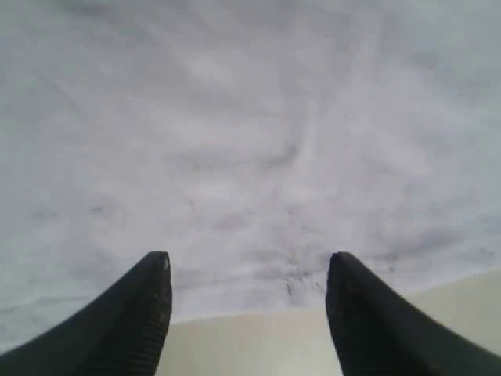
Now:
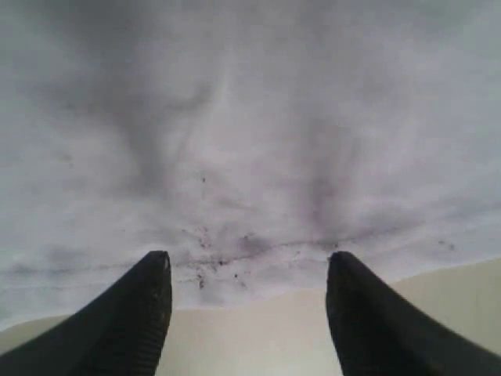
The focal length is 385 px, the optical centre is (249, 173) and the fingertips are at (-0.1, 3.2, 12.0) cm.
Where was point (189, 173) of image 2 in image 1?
[280, 209]
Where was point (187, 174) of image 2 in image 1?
[278, 209]
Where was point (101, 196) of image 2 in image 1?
[215, 228]
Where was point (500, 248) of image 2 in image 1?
out of view
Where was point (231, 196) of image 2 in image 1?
[311, 224]
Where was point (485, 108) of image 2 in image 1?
out of view
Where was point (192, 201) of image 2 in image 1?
[282, 229]
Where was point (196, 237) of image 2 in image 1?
[284, 256]
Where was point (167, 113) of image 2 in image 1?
[264, 166]
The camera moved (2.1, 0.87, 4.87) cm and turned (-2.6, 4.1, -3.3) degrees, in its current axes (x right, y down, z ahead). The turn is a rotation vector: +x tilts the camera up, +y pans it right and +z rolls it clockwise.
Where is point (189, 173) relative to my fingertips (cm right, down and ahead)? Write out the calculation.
Same point in image 1: (280, 209)
Lens distortion: small
Without the rotation = (280, 209) rotated by (2.6, -4.1, 3.3) degrees = (251, 192)
Shift in x = 251 - 189 = 62 px
Pixels from centre = 251 - 249 = 2 px
Depth = (focal length * move right - pixels from centre * move ahead) / shift = (385 * 2.1 - 2 * 4.87) / 62 = (808.5 - 9.74) / 62 = 798.76 / 62 = 12.9 cm
Right of the camera = (x - centre x) * depth / focal length = (189 - 249) * 12.9 / 385 = -2.0 cm
Down from the camera = (y - centre y) * depth / focal length = (173 - 173) * 12.9 / 385 = 0.0 cm
Offset = (right, down, depth) - fingertips = (-2.0, 0.0, 12.9) - (-0.1, 3.2, 12.0) = (-1.9, -3.2, 0.9) cm
Would closing now pinch that exact spot? no
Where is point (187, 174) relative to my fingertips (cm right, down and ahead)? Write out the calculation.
Same point in image 1: (278, 209)
Lens distortion: small
Without the rotation = (278, 209) rotated by (2.6, -4.1, 3.3) degrees = (249, 192)
Shift in x = 249 - 187 = 62 px
Pixels from centre = 249 - 249 = 0 px
Depth = (focal length * move right - pixels from centre * move ahead) / shift = (385 * 2.1 - 0 * 4.87) / 62 = (808.5 - 0) / 62 = 808.5 / 62 = 13.0 cm
Right of the camera = (x - centre x) * depth / focal length = (187 - 249) * 13.0 / 385 = -2.1 cm
Down from the camera = (y - centre y) * depth / focal length = (174 - 173) * 13.0 / 385 = 0.0 cm
Offset = (right, down, depth) - fingertips = (-2.1, 0.0, 13.0) - (-0.1, 3.2, 12.0) = (-2.0, -3.2, 1.0) cm
Would closing now pinch that exact spot? no
